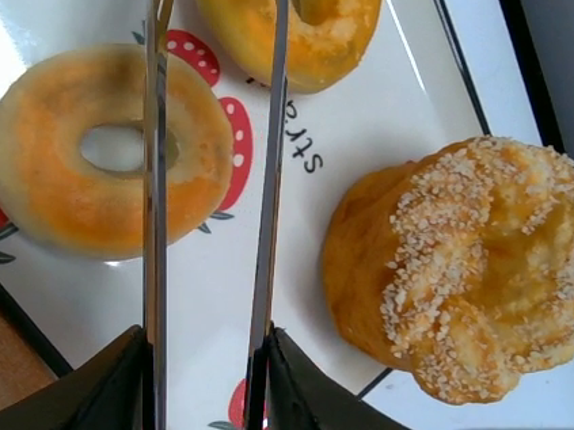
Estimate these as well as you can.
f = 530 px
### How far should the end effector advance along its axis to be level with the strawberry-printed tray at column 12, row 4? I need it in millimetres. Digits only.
134

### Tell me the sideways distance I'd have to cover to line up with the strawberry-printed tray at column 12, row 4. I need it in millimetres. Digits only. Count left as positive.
80

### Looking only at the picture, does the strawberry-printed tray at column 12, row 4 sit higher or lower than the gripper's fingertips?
higher

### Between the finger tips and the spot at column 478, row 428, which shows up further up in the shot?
the finger tips

